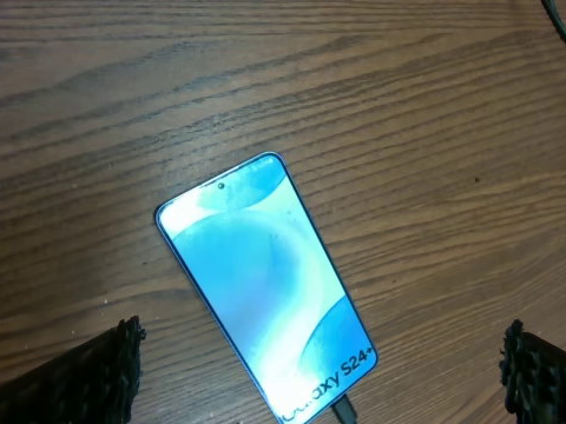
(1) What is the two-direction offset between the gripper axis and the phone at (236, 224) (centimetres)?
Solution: left: 4.8 cm, then down: 2.6 cm
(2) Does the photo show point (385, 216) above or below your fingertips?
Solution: above
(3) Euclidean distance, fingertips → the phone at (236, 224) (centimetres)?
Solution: 12.7 cm
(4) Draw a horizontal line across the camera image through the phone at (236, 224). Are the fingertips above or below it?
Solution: below
